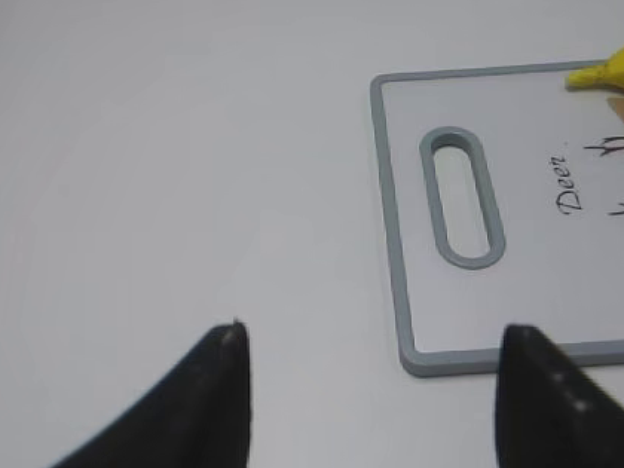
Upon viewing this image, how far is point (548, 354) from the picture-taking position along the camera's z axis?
10.5cm

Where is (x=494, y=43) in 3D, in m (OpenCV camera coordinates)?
(0.135, -0.141, 0.526)

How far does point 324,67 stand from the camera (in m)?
0.527

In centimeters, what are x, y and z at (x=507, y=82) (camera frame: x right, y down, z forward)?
(13.5, -10.5, 49.2)

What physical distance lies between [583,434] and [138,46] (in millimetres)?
532

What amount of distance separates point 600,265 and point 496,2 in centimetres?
25.7

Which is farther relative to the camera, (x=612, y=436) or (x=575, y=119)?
(x=575, y=119)

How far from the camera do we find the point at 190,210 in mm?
454

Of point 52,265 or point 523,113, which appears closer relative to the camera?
point 52,265

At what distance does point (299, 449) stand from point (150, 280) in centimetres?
13.4

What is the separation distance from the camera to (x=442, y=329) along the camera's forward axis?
0.380 meters

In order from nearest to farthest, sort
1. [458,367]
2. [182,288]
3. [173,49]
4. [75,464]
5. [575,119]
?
[75,464], [458,367], [182,288], [575,119], [173,49]

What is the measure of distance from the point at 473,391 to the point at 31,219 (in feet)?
0.928

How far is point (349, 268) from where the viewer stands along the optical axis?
415 mm

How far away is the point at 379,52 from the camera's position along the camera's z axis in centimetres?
53.2

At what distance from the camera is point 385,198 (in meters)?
0.441

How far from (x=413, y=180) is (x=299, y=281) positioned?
0.097 m

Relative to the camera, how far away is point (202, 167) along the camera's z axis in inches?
18.72

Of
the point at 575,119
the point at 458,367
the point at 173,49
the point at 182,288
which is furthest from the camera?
the point at 173,49

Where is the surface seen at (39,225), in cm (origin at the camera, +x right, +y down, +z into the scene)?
(-16.5, -0.6, 45.7)

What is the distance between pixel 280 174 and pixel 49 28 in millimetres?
254

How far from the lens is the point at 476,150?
0.455m

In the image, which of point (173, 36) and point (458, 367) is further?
point (173, 36)
